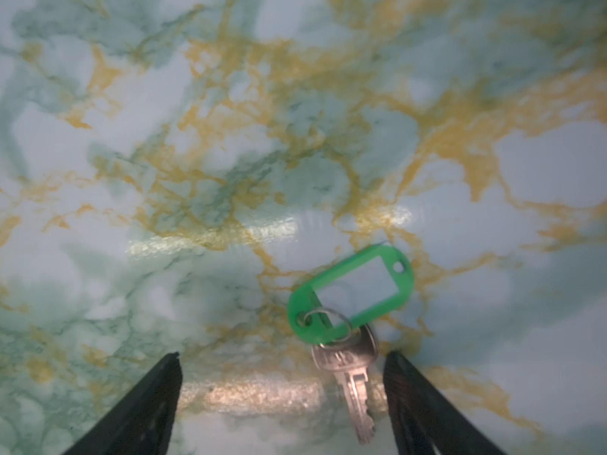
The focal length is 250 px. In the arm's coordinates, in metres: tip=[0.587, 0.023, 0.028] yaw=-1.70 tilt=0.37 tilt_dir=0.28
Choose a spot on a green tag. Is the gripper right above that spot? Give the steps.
Green tag: at (354, 289)
Going straight down, the gripper lands at: (282, 347)
Error right in the picture ~ 0.028 m
Error up in the picture ~ 0.027 m
Picture right, in the arm's axes = (cos(yaw), sin(yaw)) = (cos(-1.70), sin(-1.70)) = (-0.129, -0.992)
Picture up, in the arm's axes = (-sin(yaw), cos(yaw)) = (0.992, -0.129)
Move = error right * picture right + error up * picture up = 0.028 * (-0.129, -0.992) + 0.027 * (0.992, -0.129) = (0.023, -0.031) m
New position = tip + move = (0.587, 0.023) + (0.023, -0.031) = (0.610, -0.008) m
Distance to move = sqrt(0.023**2 + (-0.031)**2) = 0.039 m
Lined up (within 0.02 m)? 0.039 >= 0.02, so no
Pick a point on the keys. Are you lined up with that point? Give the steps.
Keys: at (350, 372)
Going straight down, the gripper lands at: (282, 347)
Error right in the picture ~ 0.028 m
Error up in the picture ~ -0.006 m
Picture right, in the arm's axes = (cos(yaw), sin(yaw)) = (cos(-1.70), sin(-1.70)) = (-0.129, -0.992)
Picture up, in the arm's axes = (-sin(yaw), cos(yaw)) = (0.992, -0.129)
Move = error right * picture right + error up * picture up = 0.028 * (-0.129, -0.992) + (-0.006) * (0.992, -0.129) = (-0.010, -0.027) m
New position = tip + move = (0.587, 0.023) + (-0.010, -0.027) = (0.577, -0.004) m
Distance to move = sqrt((-0.010)**2 + (-0.027)**2) = 0.029 m
Lined up (within 0.02 m)? 0.029 >= 0.02, so no
